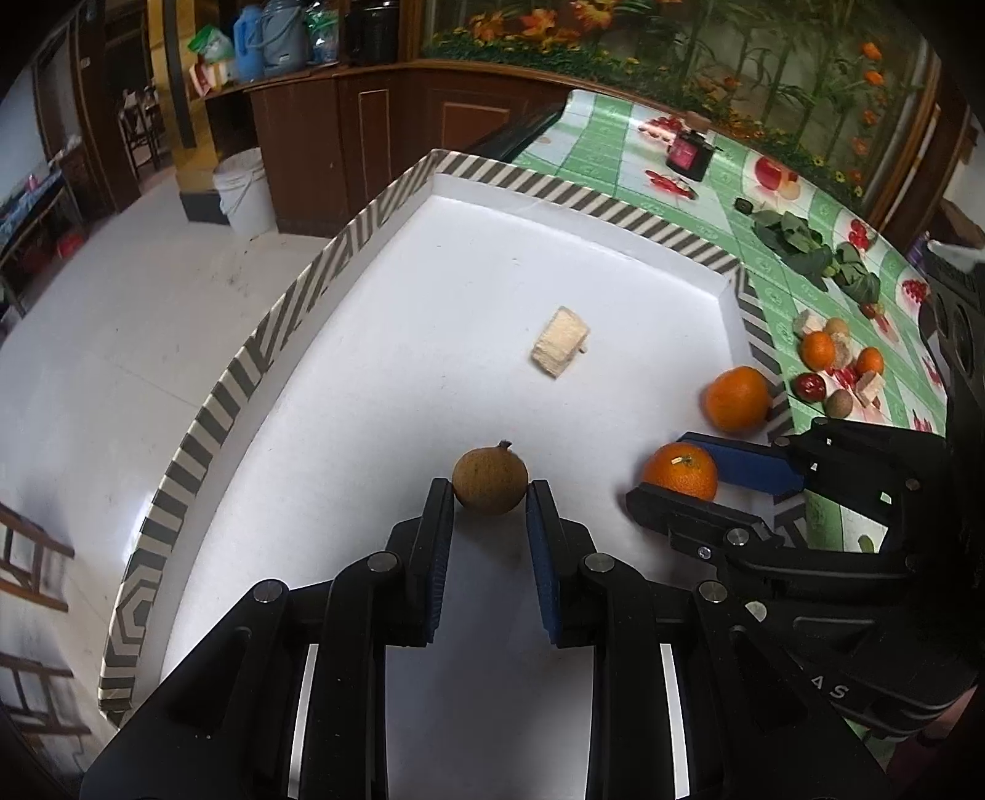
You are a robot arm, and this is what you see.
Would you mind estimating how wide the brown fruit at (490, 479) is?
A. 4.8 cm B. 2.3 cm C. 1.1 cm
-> B
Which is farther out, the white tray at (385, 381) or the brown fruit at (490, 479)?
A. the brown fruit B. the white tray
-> B
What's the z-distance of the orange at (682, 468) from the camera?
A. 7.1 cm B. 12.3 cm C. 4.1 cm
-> B
